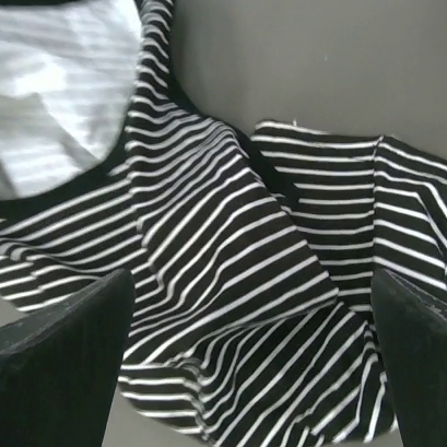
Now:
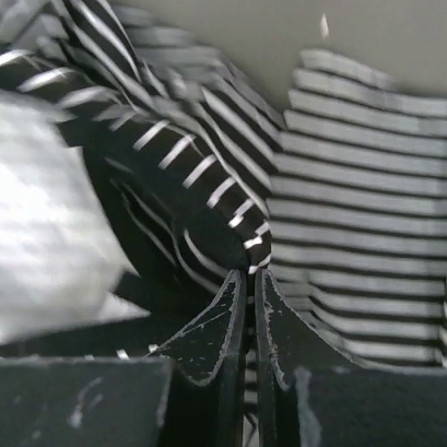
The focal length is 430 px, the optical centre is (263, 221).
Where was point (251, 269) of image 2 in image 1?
moved
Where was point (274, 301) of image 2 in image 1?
on the gripper
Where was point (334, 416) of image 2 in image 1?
on the gripper
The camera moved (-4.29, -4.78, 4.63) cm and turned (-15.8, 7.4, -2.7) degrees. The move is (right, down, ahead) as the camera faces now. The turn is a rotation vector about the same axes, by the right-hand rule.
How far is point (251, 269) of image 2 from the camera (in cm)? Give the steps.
In image 1: it moved, so can't triangulate
Estimated depth ≈ 14.3 cm
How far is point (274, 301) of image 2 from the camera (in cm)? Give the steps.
In image 1: it moves with the camera, so can't triangulate
Estimated depth ≈ 11.1 cm
